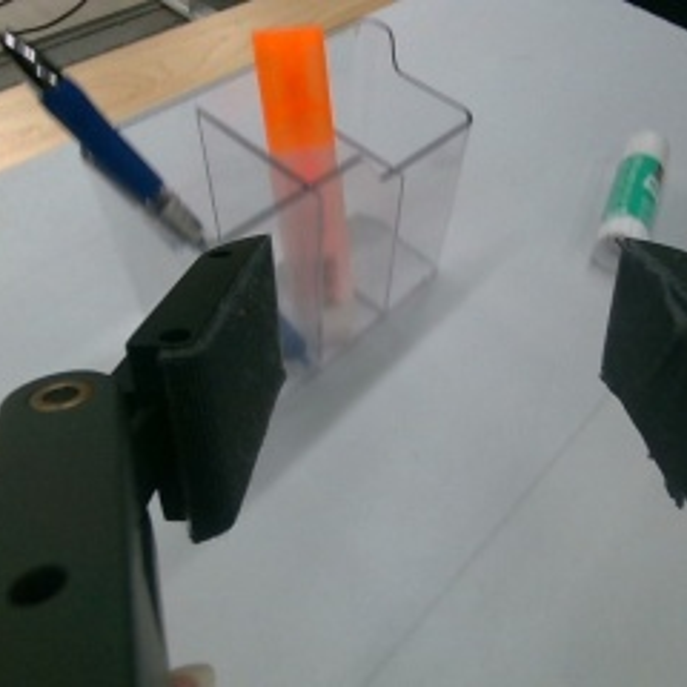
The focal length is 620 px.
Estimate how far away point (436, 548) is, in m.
0.224
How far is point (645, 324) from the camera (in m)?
0.100
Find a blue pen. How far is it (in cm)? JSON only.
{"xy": [110, 153], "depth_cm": 17.9}
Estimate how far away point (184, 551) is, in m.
0.214
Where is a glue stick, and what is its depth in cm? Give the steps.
Position in the image: (634, 201)
Edges: (613, 185), (657, 197)
Size in the image = sqrt((657 - 613)^2 + (197 - 185)^2) = 46 px
Physical size: about 2.3 cm
Depth = focal length * physical size / size in the image = 620 * 2.3 / 46 = 31.0 cm
